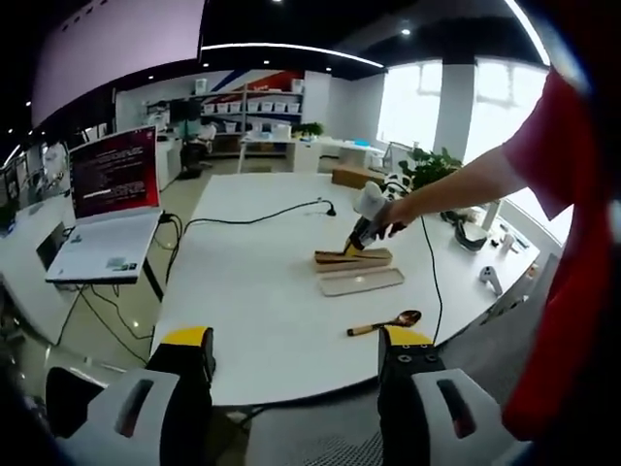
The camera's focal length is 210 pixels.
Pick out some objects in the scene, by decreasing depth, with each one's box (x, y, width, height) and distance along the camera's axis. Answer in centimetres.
- white storage bin: [287, 103, 13, 11]; 469.0 cm
- white storage bin: [225, 122, 12, 12]; 465.4 cm
- white storage bin: [291, 79, 13, 14]; 450.3 cm
- white storage bin: [247, 102, 12, 11]; 448.5 cm
- white storage bin: [195, 79, 13, 16]; 403.1 cm
- green potted plant: [292, 122, 32, 16]; 319.1 cm
- white storage bin: [272, 123, 19, 16]; 317.9 cm
- cardboard box: [332, 165, 52, 24]; 110.0 cm
- green potted plant: [383, 148, 79, 52]; 94.2 cm
- wooden spoon: [346, 310, 76, 27]; 38.6 cm

